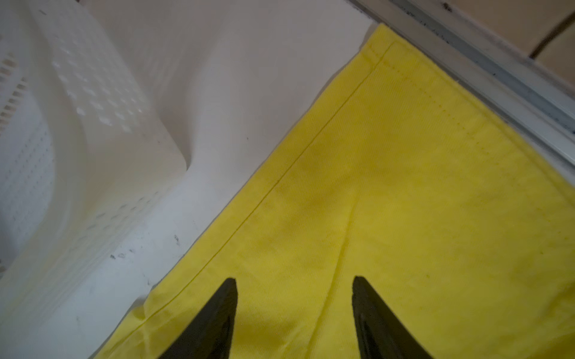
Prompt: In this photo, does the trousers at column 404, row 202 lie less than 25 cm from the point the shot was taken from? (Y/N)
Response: Y

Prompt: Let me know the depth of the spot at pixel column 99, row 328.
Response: Approximately 22.1 cm

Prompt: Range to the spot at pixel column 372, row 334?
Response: Approximately 7.6 cm

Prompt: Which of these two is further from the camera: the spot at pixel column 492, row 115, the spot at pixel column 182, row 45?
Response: The spot at pixel column 182, row 45

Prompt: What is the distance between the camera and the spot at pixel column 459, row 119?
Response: Approximately 13.1 cm

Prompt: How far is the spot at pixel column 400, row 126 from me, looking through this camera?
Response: Approximately 14.0 cm

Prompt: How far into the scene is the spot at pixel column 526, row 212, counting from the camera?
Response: Approximately 12.1 cm

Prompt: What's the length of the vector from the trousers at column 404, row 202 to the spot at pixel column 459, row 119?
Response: Approximately 6.0 cm

